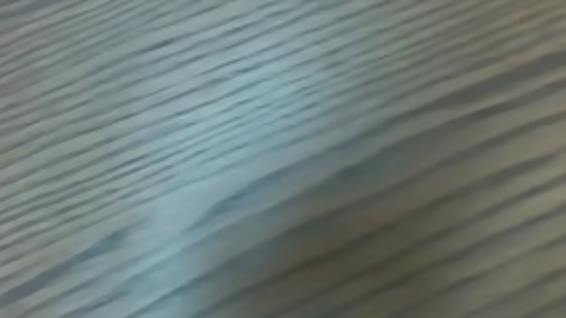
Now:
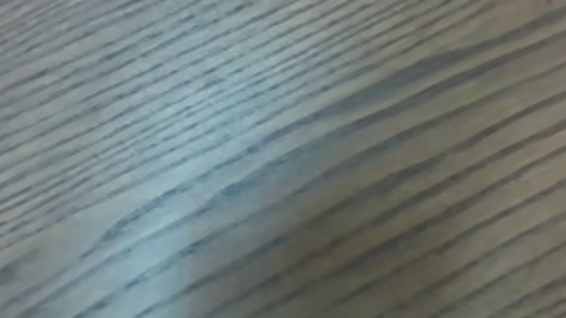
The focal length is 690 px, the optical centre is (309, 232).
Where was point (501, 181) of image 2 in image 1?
out of view
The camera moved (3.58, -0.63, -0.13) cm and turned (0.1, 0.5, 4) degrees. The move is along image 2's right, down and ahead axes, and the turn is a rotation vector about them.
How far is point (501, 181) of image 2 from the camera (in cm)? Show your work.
Match in image 1: out of view, so can't triangulate
Depth ≈ 24.2 cm
